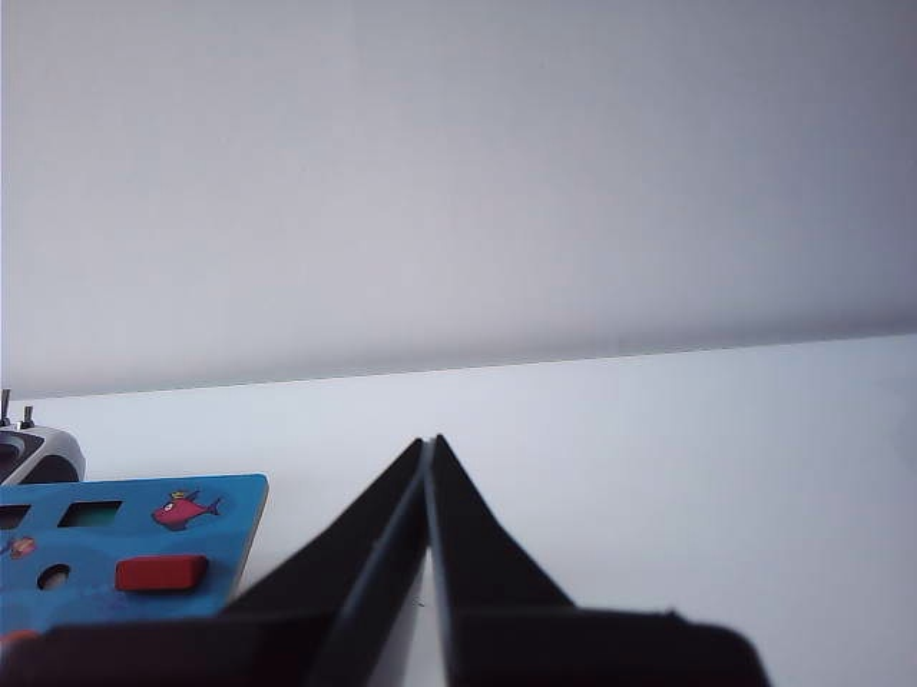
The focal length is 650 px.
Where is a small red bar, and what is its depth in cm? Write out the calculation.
Pixel: (164, 571)
Opposite edges: (115, 573), (205, 573)
Size in pixels = 205 − 115 = 90 px
True size ≈ 3.6 cm
Depth = focal length × true size / size in pixels = 650 × 3.6 / 90 = 26.0 cm
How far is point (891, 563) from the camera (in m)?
0.335
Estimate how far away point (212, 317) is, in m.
0.611
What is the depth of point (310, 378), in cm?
63.0
